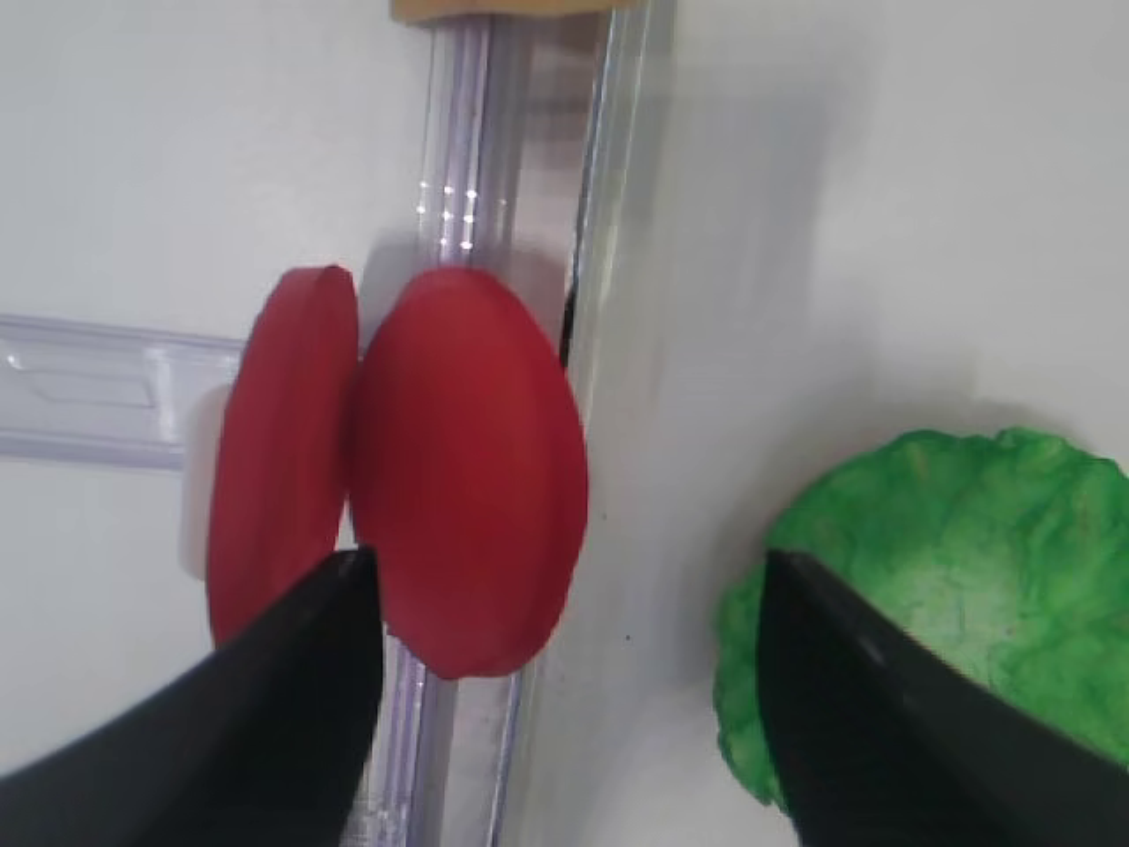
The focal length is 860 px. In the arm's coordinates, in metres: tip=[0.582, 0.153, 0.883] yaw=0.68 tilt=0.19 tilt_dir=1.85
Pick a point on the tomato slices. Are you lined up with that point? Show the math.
Tomato slices: pixel (470, 468)
Going straight down, the gripper lands at: (560, 522)
Offset right in the picture ≈ -0.016 m
Offset up in the picture ≈ 0.008 m
Picture right, in the arm's axes = (cos(yaw), sin(yaw)) = (cos(0.68), sin(0.68)) = (0.778, 0.629)
Picture up, in the arm's axes = (-sin(yaw), cos(yaw)) = (-0.629, 0.778)
Move = offset right × picture right + offset up × picture up = -0.016 × (0.778, 0.629) + 0.008 × (-0.629, 0.778) = (-0.017, -0.004) m
New position = tip + move = (0.582, 0.153) + (-0.017, -0.004) = (0.565, 0.149) m
Length of the move = √((-0.017)² + (-0.004)²) = 0.017 m
Lined up (within 0.02 m)? 0.017 < 0.02, so yes
